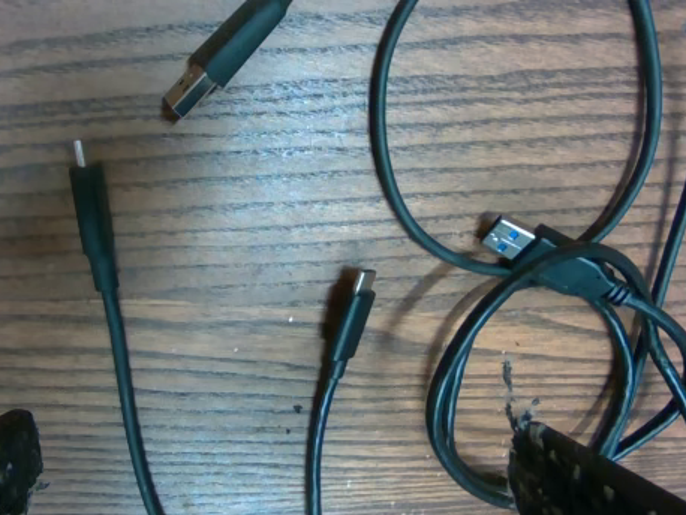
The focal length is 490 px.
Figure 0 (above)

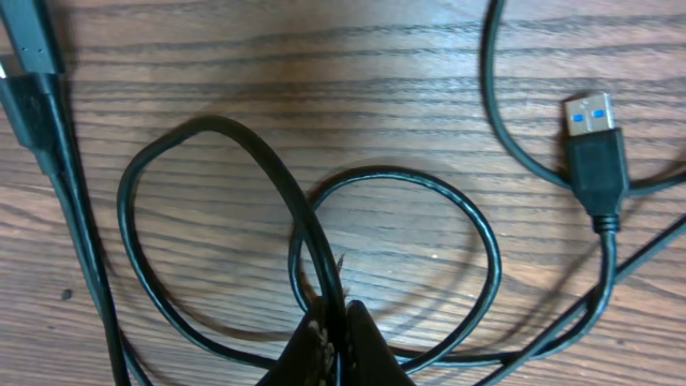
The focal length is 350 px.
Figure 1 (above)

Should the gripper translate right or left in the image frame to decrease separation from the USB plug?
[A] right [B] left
[A]
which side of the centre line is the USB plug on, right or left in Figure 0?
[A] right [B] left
[B]
